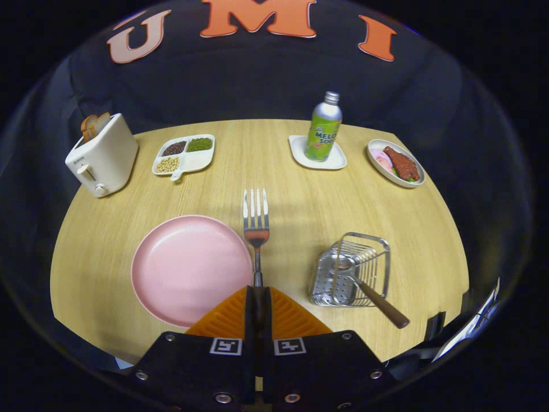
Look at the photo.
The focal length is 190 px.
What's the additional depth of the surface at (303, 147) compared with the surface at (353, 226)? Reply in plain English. 0.131 meters.
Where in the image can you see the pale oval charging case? I don't see the pale oval charging case anywhere in the frame.
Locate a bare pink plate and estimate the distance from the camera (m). (191, 268), 0.263 meters
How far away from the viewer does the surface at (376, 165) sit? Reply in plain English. I'd say 0.427 meters.
